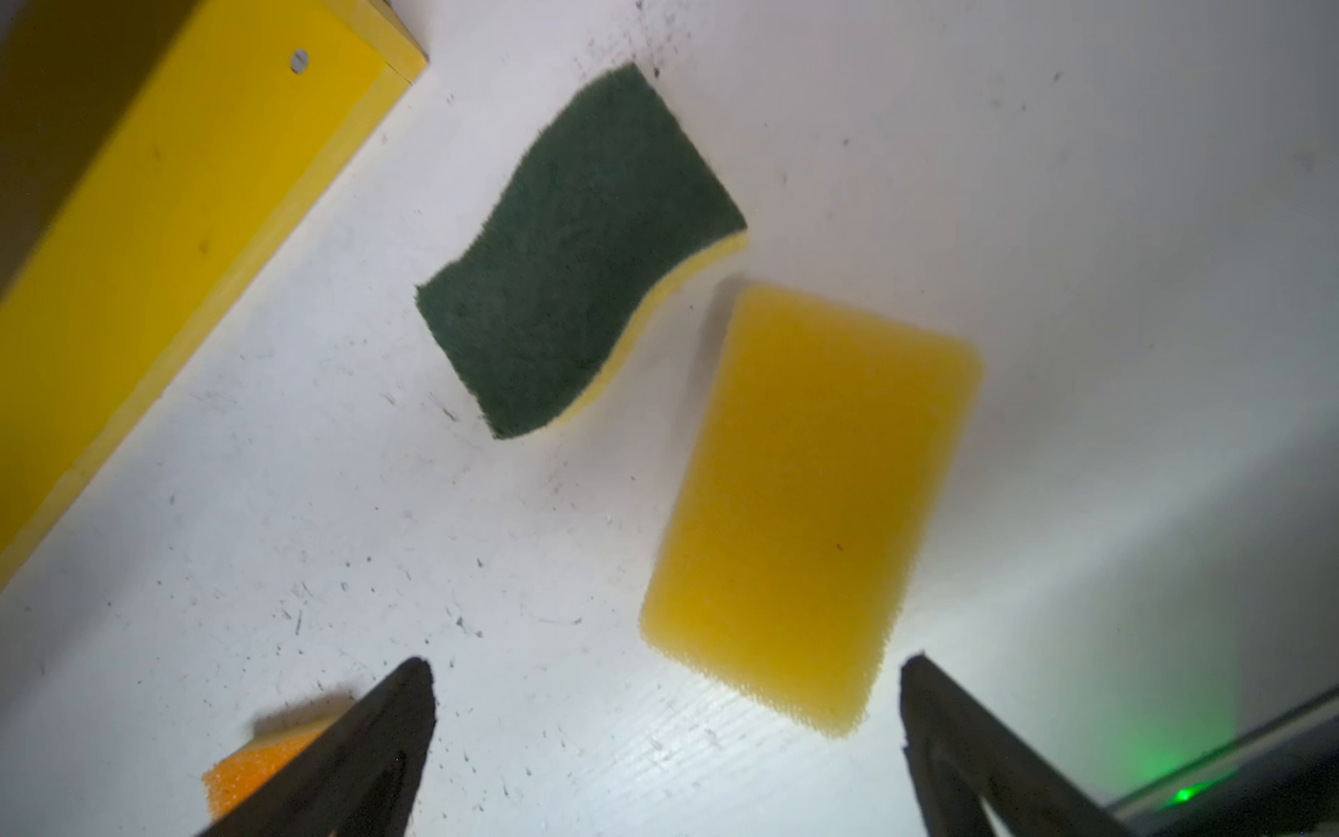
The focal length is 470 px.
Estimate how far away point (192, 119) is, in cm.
21.4
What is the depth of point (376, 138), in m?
0.204
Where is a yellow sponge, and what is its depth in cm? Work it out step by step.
Pixel: (844, 393)
Opposite edges: (688, 472), (917, 545)
Size in pixels = √((917 − 688)² + (545 − 472)²) = 240 px
Real size ≈ 6.7 cm
Depth = focal length × real size ÷ size in pixels = 470 × 6.7 ÷ 240 = 13.1 cm
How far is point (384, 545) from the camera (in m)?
0.204
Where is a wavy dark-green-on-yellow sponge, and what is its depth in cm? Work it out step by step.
Pixel: (616, 213)
Opposite edges: (458, 374), (689, 141)
Size in pixels = √((689 − 458)² + (374 − 141)²) = 328 px
Real size ≈ 10.8 cm
Depth = focal length × real size ÷ size in pixels = 470 × 10.8 ÷ 328 = 15.5 cm
